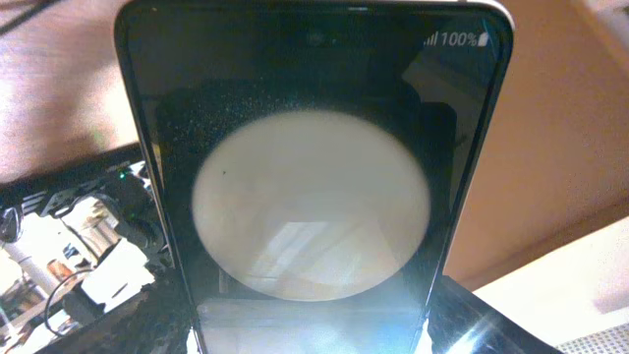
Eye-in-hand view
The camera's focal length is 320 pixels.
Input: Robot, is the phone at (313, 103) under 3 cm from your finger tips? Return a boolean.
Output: False
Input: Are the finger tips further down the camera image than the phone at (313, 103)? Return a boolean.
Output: True
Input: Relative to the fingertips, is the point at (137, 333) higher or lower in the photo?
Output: Lower
